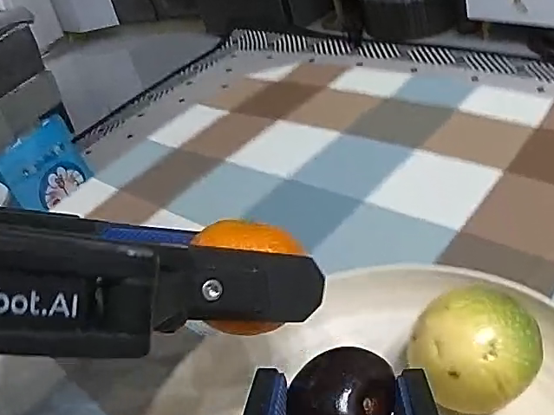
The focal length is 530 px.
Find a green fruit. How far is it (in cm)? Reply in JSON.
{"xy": [479, 351], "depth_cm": 17.8}
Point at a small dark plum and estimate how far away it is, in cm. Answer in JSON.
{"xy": [344, 390], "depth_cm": 12.0}
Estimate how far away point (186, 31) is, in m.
2.44
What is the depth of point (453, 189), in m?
0.33
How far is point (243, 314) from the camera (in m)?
0.14
